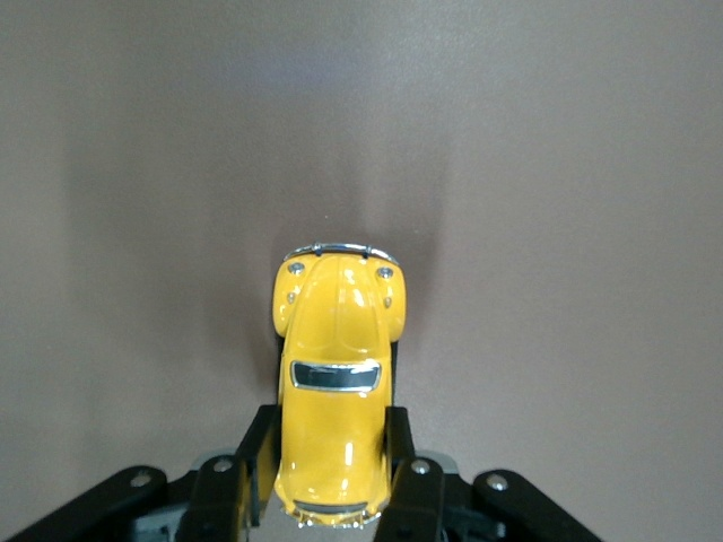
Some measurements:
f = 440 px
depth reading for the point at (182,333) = 0.161m.
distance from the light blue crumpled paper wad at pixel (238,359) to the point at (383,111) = No light blue crumpled paper wad in view.
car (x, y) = (338,373)
